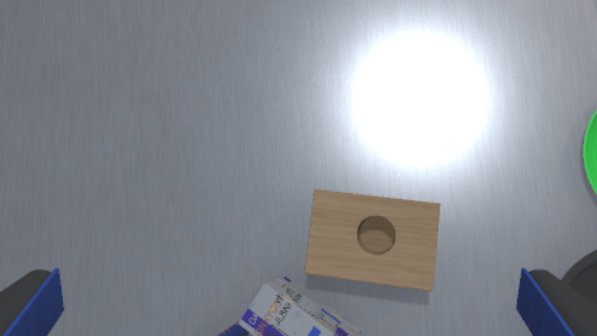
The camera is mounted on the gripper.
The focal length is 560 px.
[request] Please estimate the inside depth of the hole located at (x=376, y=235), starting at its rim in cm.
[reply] 4.0 cm
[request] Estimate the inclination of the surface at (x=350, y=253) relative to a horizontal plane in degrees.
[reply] 0 degrees
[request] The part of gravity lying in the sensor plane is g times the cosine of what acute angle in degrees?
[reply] 79 degrees
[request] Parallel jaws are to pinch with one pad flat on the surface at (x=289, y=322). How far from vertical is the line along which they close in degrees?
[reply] 0 degrees
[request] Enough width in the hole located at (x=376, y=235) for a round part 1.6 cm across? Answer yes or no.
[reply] yes
